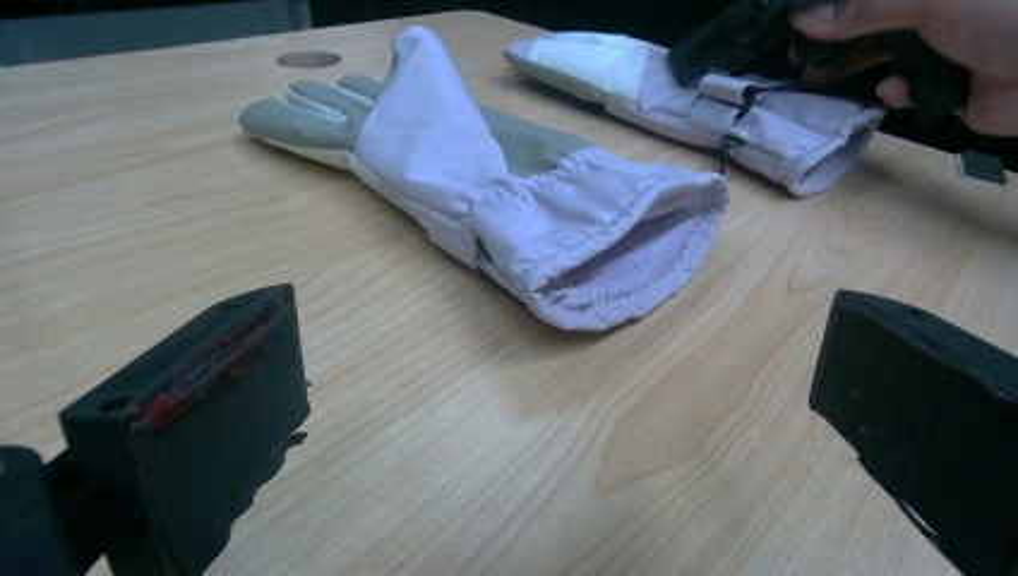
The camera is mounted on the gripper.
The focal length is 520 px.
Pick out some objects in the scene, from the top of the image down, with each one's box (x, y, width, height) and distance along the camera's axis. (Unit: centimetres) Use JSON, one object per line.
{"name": "white and gray glove", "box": [240, 26, 487, 305], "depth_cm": 17.5}
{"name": "white and gray glove", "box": [504, 31, 380, 166], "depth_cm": 27.4}

